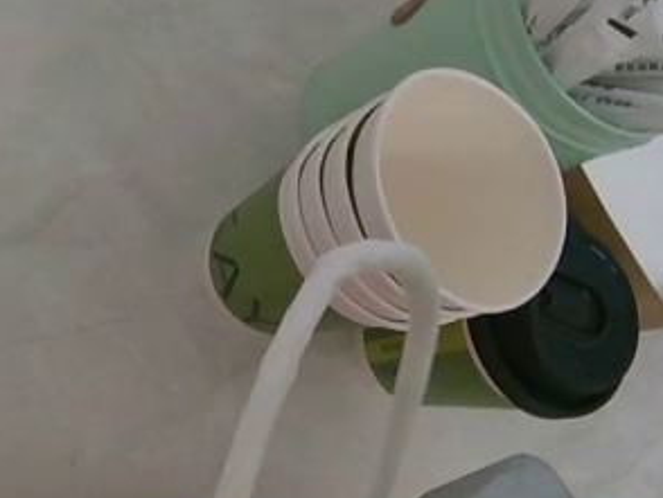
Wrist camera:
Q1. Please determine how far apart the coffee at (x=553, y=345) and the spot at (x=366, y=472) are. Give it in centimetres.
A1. 13.2

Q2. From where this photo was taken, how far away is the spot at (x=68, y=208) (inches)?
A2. 15.6

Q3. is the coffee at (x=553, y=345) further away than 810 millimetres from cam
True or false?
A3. False.

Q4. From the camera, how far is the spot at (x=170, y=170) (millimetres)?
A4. 431

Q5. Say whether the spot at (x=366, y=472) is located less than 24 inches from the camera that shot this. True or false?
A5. True.

